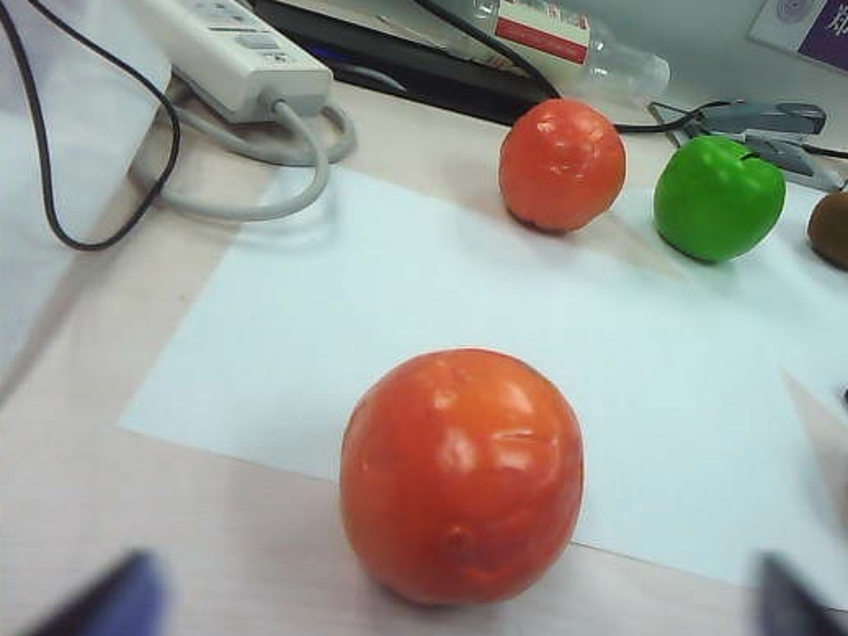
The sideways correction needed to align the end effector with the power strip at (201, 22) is 17.0 centimeters left.
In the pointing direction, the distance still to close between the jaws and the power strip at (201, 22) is 35.2 centimeters.
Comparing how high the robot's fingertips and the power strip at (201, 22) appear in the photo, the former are lower.
